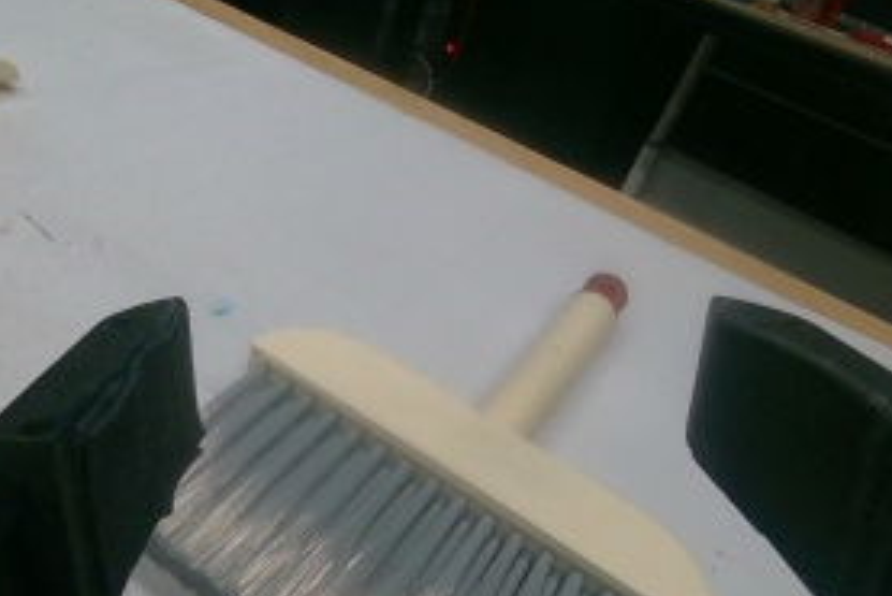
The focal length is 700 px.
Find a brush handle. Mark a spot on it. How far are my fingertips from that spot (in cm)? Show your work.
Where the fingertips would meet: pixel (443, 359), depth ≈ 11.2 cm
Brush handle: pixel (520, 404), depth ≈ 25.0 cm
Forward = object depth - fingertip depth = 25.0 - 11.2 = 13.8 cm
Right of the fingertips ≈ 3.8 cm
Down from the fingertips ≈ 2.4 cm
Straight-line distance = √(forward² + right² + down²) = √(13.8² + 3.8² + 2.4²) = 14.5 cm
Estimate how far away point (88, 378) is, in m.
0.074
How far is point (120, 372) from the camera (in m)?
0.076
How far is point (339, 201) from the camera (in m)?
0.372
